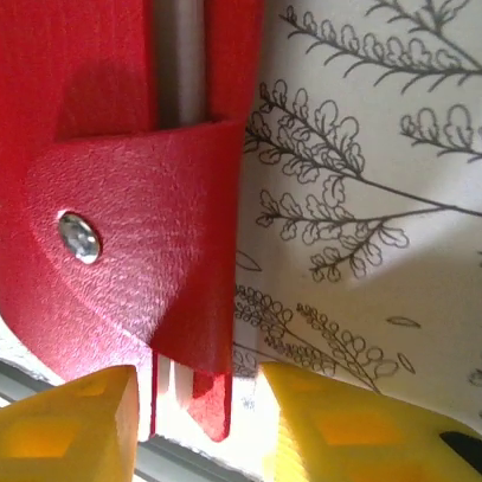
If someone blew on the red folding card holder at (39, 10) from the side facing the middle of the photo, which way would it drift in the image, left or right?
left
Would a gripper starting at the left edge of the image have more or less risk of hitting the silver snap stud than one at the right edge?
more
